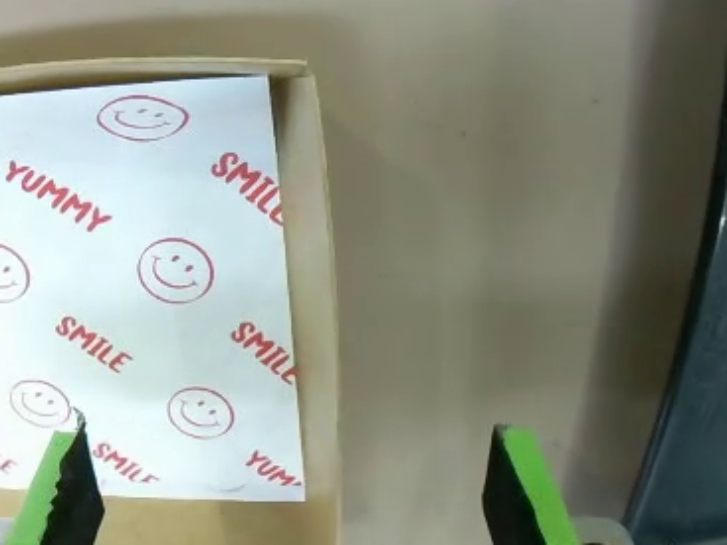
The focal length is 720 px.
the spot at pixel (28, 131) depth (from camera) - 5 inches.
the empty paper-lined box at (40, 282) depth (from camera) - 6 inches.
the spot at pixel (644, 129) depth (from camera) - 6 inches.
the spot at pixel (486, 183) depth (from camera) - 6 inches.
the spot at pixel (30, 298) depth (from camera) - 6 inches.
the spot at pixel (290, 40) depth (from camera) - 6 inches.
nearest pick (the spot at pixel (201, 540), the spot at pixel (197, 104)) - The spot at pixel (197, 104).
